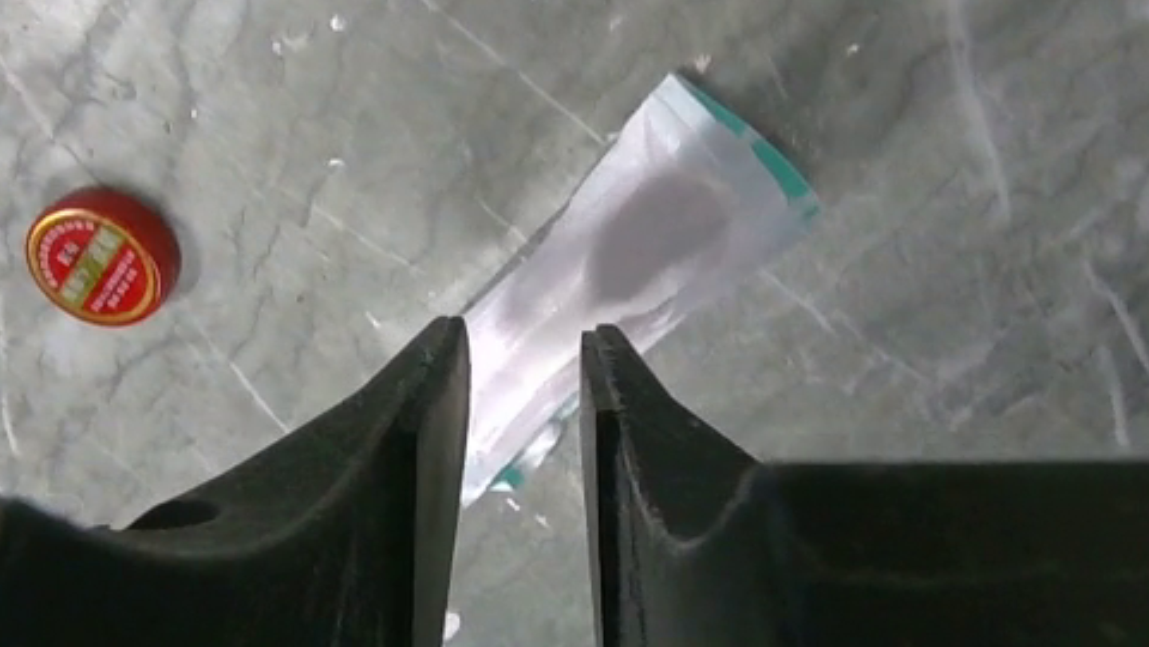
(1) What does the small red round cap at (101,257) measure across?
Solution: 0.024 meters.
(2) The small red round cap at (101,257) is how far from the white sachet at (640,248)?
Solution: 0.095 meters.
